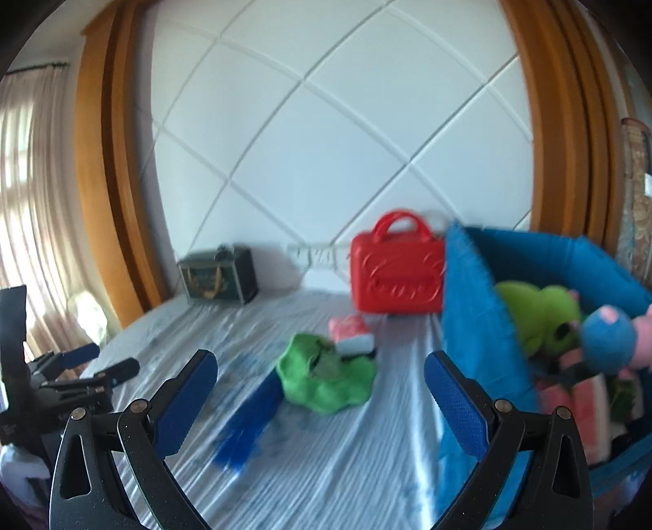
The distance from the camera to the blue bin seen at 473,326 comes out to 24 centimetres.
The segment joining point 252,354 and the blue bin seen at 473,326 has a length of 55 centimetres.
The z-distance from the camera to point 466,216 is 70 centimetres.
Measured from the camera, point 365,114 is 63 centimetres away.
